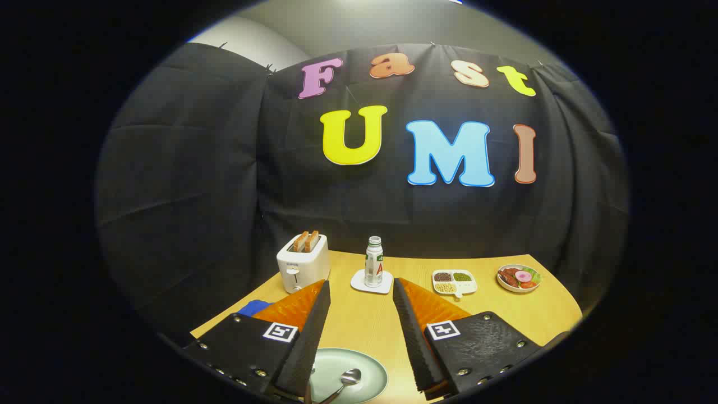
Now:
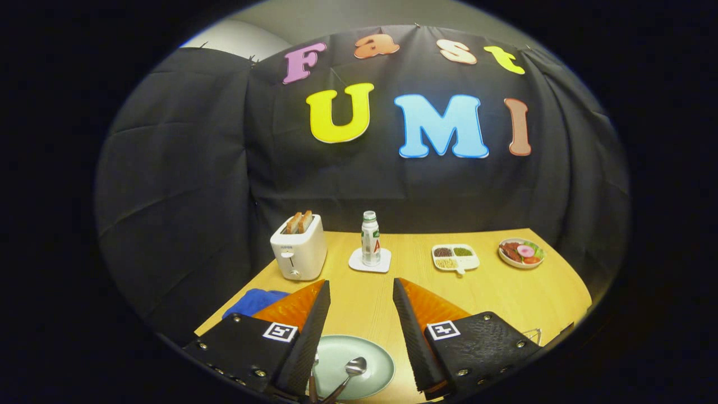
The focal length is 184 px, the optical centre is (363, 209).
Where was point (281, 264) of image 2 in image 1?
[285, 279]
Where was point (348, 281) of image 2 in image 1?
[348, 299]
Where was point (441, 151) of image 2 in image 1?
[448, 180]
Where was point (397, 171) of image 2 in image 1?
[405, 197]
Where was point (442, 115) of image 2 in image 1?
[451, 143]
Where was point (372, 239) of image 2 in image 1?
[375, 262]
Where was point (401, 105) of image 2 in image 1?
[412, 131]
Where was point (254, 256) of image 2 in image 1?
[257, 266]
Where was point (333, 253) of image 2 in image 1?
[336, 272]
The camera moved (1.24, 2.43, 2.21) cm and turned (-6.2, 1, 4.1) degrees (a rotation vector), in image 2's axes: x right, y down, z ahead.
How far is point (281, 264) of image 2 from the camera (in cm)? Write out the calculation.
In image 1: (285, 279)
Lens distortion: too large to triangulate
Depth by eye ≈ 47.2 cm
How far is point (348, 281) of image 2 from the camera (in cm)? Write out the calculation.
In image 1: (348, 299)
Lens distortion: too large to triangulate
Depth by eye ≈ 51.8 cm
